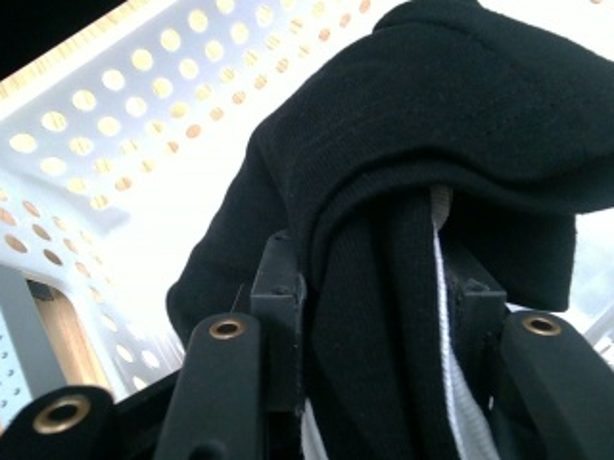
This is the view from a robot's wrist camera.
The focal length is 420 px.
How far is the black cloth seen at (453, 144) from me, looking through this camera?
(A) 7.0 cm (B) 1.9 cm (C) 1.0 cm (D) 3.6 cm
(A) 7.0 cm
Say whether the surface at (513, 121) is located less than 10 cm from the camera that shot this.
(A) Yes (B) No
(A) Yes
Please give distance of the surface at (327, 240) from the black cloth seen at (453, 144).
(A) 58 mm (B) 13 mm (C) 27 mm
(C) 27 mm
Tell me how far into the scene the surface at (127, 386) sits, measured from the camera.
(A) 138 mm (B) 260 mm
(A) 138 mm
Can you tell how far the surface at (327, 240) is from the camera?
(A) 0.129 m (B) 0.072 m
(B) 0.072 m
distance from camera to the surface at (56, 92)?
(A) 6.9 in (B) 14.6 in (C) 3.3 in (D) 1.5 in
(A) 6.9 in
